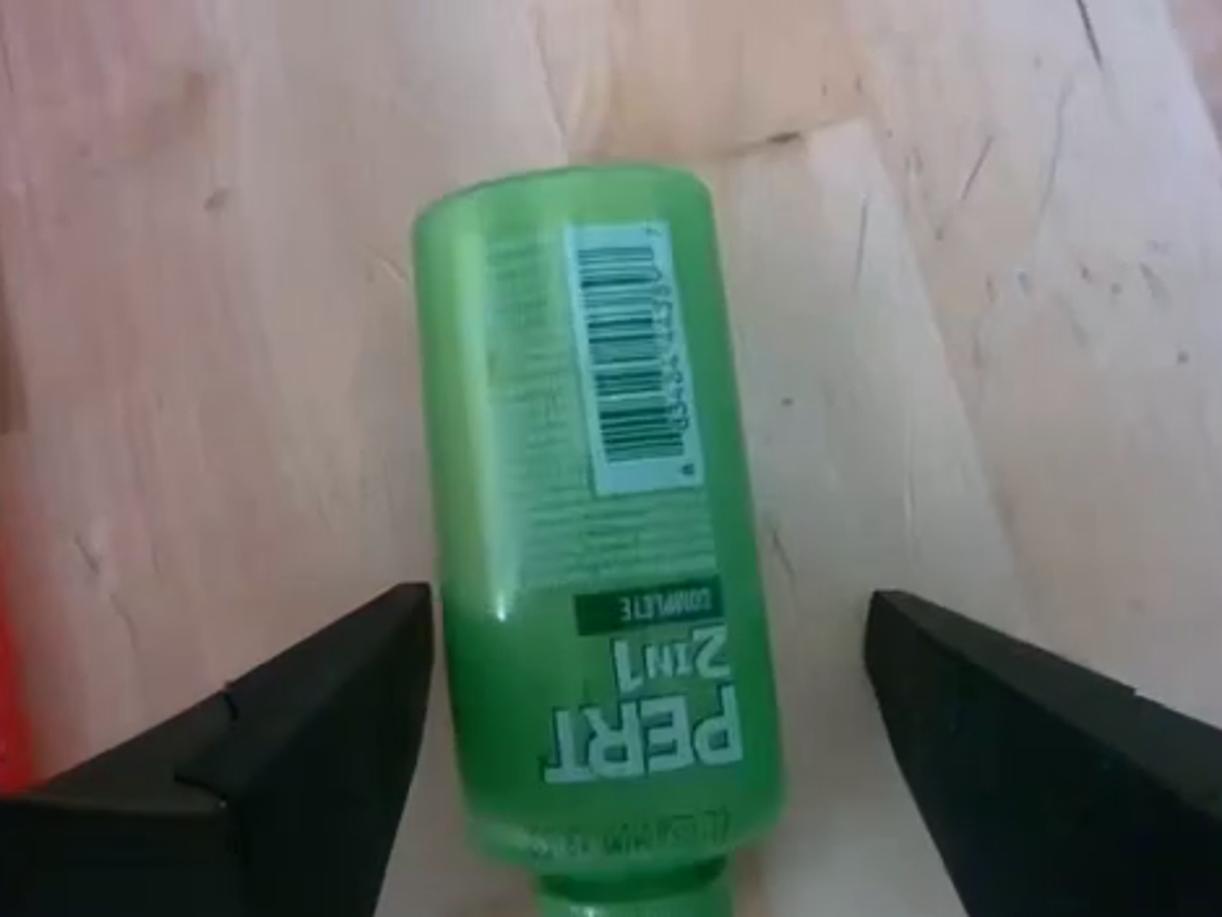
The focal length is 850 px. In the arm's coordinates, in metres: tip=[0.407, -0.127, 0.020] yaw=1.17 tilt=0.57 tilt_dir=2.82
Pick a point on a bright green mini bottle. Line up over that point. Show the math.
Bright green mini bottle: pixel (590, 493)
Where the gripper would land: (653, 621)
Offset right in the image ~ -0.007 m
Offset up in the image ~ 0.013 m
Image right, in the arm's axes = (cos(yaw), sin(yaw)) = (cos(1.17), sin(1.17)) = (0.390, 0.921)
Image up, in the arm's axes = (-sin(yaw), cos(yaw)) = (-0.921, 0.390)
Move = offset right * image right + offset up * image up = -0.007 * (0.390, 0.921) + 0.013 * (-0.921, 0.390) = (-0.015, -0.001) m
Goal = tip + move = (0.407, -0.127) + (-0.015, -0.001) = (0.392, -0.128) m
Length of the move = sqrt((-0.015)**2 + (-0.001)**2) = 0.015 m
Already lined up (within 0.02 m)? 0.015 < 0.02, so yes
